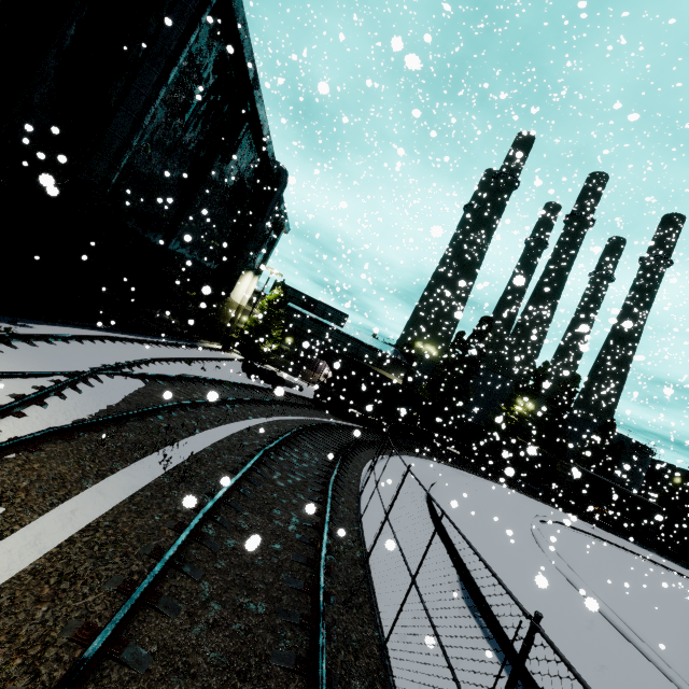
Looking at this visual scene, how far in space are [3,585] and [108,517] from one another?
59.0 inches

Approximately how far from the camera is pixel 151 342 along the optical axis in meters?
18.4

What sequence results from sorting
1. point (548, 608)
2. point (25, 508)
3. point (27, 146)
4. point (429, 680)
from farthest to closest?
1. point (27, 146)
2. point (548, 608)
3. point (429, 680)
4. point (25, 508)

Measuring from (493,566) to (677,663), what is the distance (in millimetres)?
6165

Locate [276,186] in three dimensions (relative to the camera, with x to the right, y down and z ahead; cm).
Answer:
(-561, -1295, 2828)

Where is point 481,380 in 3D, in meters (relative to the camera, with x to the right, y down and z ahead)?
(21.39, 5.62, 53.69)

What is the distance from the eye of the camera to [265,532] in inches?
241

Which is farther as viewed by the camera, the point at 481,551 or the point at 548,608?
the point at 481,551

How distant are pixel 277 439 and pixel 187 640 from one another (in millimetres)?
8438

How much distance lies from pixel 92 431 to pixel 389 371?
38.5m

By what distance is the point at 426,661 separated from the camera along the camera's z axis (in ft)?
16.7

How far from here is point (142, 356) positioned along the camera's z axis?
14438mm

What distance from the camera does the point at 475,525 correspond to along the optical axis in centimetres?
1326

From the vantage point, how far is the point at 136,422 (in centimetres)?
795

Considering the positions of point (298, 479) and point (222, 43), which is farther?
point (222, 43)

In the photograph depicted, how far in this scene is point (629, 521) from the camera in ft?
123

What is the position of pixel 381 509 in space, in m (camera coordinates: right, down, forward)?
(1.14, 5.09, 10.60)

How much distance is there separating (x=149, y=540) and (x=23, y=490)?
1736 mm

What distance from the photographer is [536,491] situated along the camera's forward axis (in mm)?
43562

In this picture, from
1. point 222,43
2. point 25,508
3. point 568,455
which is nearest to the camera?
point 25,508

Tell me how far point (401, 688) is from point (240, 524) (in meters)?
3.23

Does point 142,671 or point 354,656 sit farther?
point 354,656

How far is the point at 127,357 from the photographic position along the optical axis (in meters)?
13.0
